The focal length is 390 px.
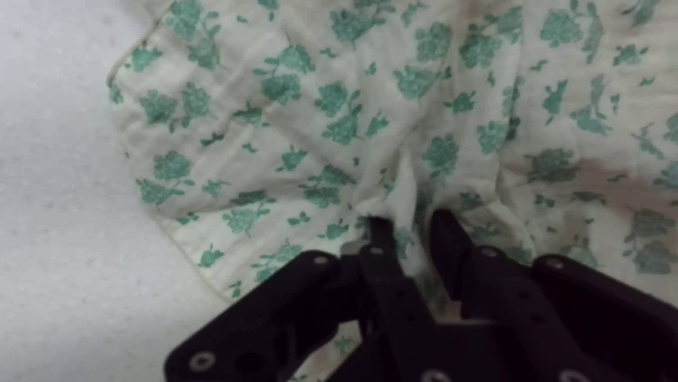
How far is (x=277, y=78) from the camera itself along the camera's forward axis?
149mm

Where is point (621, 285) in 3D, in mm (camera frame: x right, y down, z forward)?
(79, 26, 110)

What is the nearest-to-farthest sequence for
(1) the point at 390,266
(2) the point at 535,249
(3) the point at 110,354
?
(1) the point at 390,266
(2) the point at 535,249
(3) the point at 110,354

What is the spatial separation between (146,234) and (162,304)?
3.9 centimetres

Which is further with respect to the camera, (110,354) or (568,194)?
(110,354)

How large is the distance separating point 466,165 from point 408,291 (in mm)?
71

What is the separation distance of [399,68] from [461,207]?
0.06m

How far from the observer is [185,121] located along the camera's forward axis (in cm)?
15.8

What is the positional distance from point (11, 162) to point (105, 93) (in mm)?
56

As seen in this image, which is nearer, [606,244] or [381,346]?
[381,346]

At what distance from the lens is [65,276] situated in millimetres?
191

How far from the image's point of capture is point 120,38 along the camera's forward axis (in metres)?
0.15

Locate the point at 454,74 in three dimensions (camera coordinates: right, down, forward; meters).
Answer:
(0.042, -0.044, 0.145)

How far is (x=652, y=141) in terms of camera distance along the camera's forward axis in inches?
6.06

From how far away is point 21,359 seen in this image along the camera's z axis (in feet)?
0.68

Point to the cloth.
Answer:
(297, 121)

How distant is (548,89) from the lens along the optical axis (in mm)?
142

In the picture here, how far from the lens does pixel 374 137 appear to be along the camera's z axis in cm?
15.0
